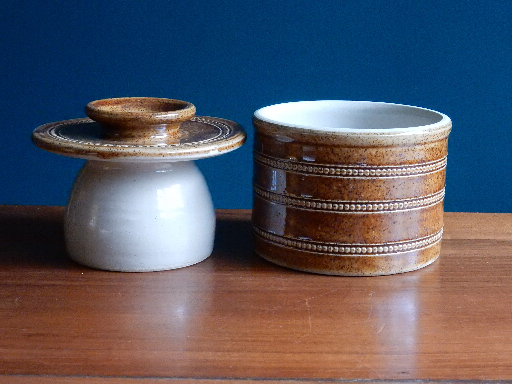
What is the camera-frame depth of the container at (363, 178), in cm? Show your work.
Opposite edges: (253, 185), (445, 185)
Physical span across the view ≈ 12.2 cm
Span in pixels = 445 − 253 = 192 px
Focal length ≈ 1050 px
Distance from the camera = focal length × physical span / span in pixels = 1050 × 12.2 / 192 = 66.7 cm
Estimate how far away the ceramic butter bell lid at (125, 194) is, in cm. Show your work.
Opposite edges: (32, 137), (246, 137)
Physical span across the view ≈ 13.3 cm
Span in pixels = 246 − 32 = 214 px
Distance from the camera = focal length × physical span / span in pixels = 1050 × 13.3 / 214 = 65.3 cm
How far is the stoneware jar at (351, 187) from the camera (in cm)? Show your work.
Opposite edges: (252, 187), (444, 187)
Physical span across the view ≈ 12.2 cm
Span in pixels = 444 − 252 = 192 px
Distance from the camera = focal length × physical span / span in pixels = 1050 × 12.2 / 192 = 66.7 cm
